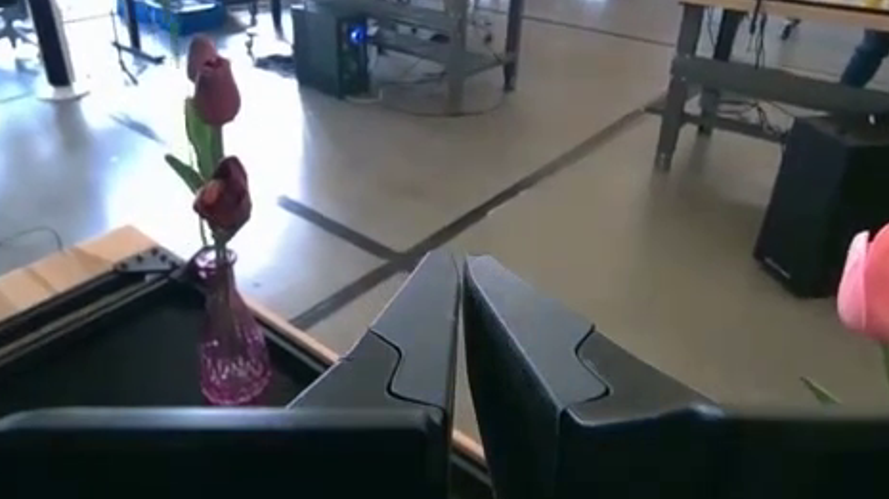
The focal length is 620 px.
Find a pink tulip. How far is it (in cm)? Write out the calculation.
Position in the image: (888, 285)
Edges: (887, 226), (887, 341)
Size in the image = 341 - 226 = 115 px
Physical size ≈ 4.7 cm
Distance = focal length · physical size / size in the image = 620 · 4.7 / 115 = 25.3 cm
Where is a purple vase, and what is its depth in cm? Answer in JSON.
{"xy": [234, 356], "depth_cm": 56.5}
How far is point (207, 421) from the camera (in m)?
0.034
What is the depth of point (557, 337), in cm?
7.3
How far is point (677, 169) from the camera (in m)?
2.890
